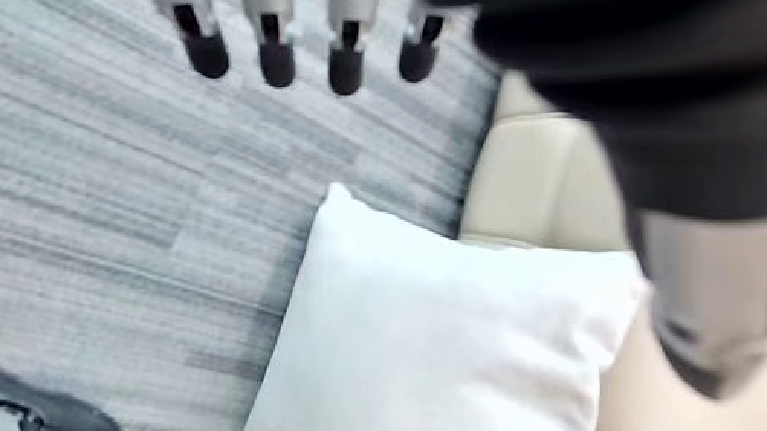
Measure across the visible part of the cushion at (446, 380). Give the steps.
Real size ~ 32.6 cm
Edge pixels: (283, 326), (593, 430)
Size in the image = sqrt((593 - 283)**2 + (430 - 326)**2) = 327 px
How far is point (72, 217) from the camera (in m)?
0.496
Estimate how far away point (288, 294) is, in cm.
61.7
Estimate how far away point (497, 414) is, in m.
0.382
